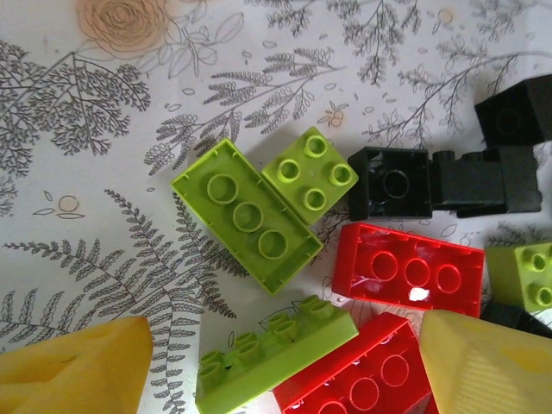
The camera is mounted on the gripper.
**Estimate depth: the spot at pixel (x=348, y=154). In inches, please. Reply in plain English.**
From the lens, the spot at pixel (x=348, y=154) is about 6.7 inches away.

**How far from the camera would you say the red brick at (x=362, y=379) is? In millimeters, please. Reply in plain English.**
In this image, the depth of the red brick at (x=362, y=379) is roughly 137 millimeters.

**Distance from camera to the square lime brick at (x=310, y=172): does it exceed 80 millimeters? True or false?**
true

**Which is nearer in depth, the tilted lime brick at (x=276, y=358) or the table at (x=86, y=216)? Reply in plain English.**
Looking at the tilted lime brick at (x=276, y=358) and the table at (x=86, y=216), the camera sits closer to the tilted lime brick.

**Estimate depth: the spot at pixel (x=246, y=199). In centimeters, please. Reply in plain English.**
The estimated depth of the spot at pixel (x=246, y=199) from the camera is 14.6 centimeters.

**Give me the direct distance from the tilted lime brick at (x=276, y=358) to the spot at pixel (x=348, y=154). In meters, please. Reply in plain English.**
In the real scene, the tilted lime brick at (x=276, y=358) and the spot at pixel (x=348, y=154) are separated by 0.101 meters, point to point.

